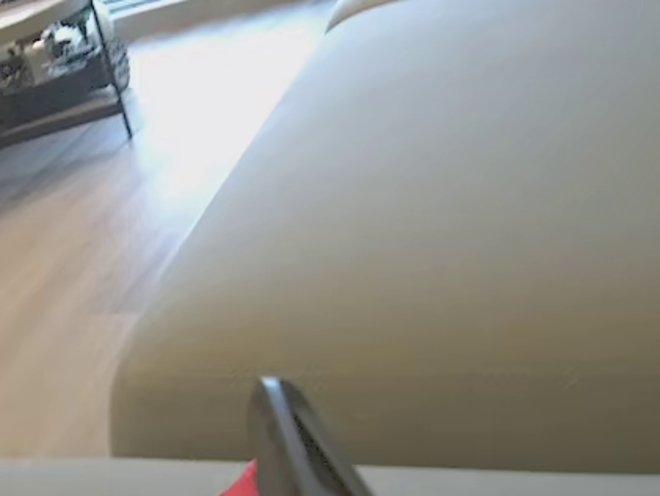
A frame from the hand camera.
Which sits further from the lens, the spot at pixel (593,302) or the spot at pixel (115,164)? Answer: spot at pixel (115,164)
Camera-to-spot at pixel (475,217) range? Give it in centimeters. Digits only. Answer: 71.1
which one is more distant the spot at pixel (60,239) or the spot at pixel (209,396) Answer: spot at pixel (60,239)
